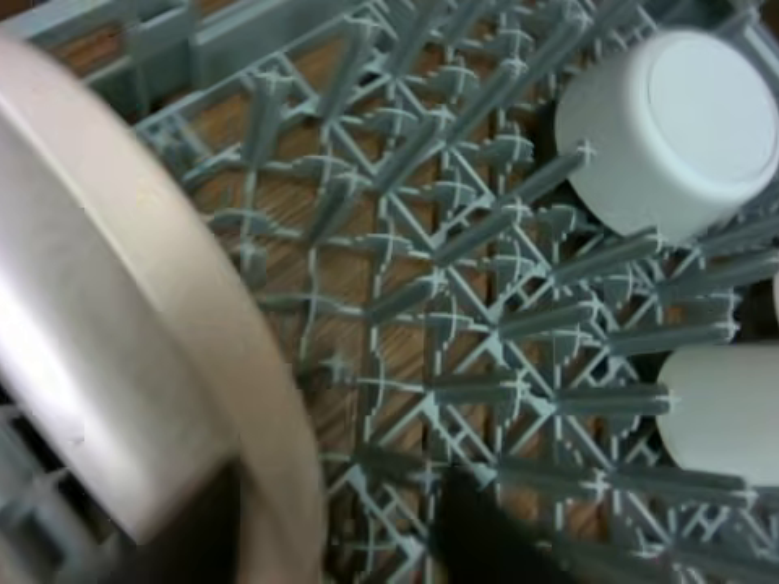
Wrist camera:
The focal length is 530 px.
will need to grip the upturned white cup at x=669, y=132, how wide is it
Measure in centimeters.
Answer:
Approximately 11.3 centimeters.
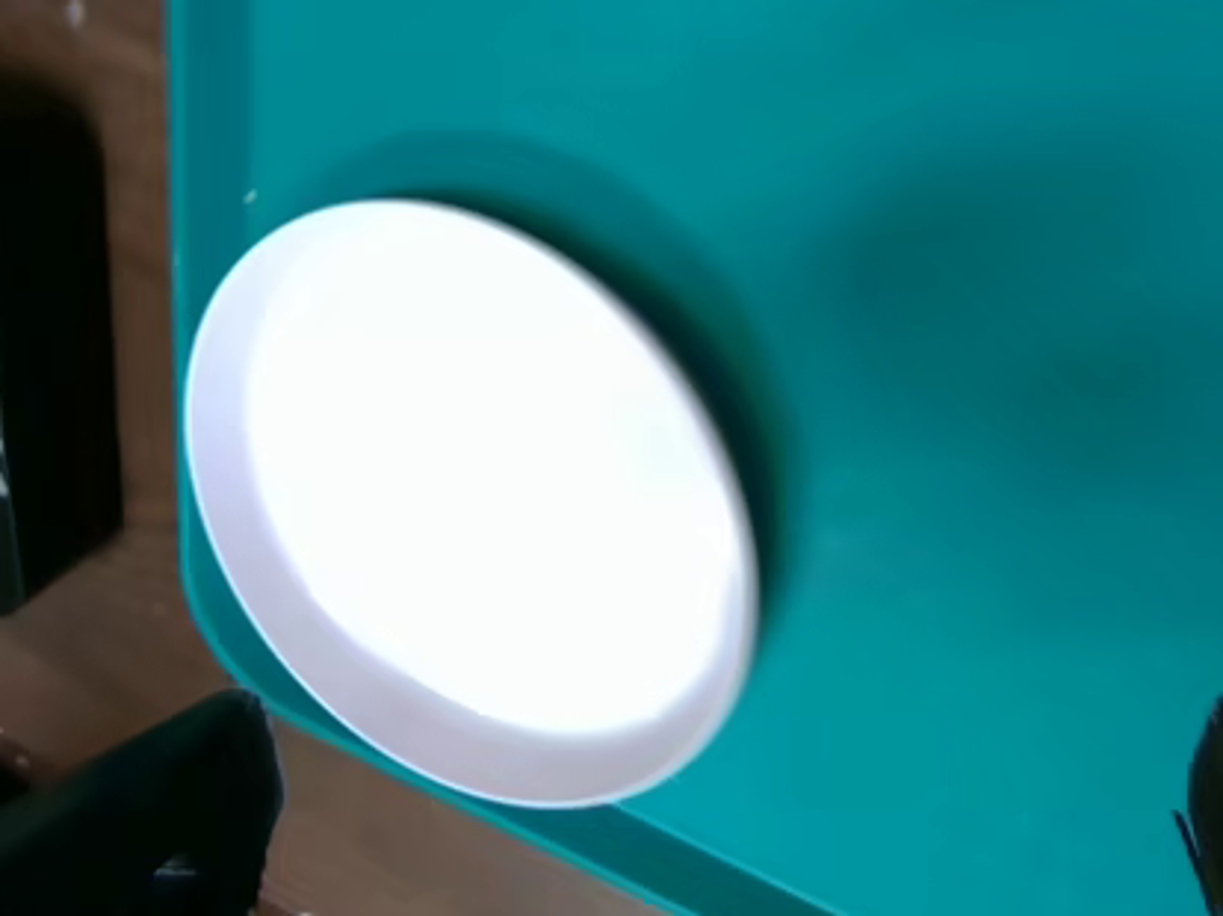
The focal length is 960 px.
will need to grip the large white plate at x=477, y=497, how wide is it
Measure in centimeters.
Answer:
Approximately 19.6 centimeters.
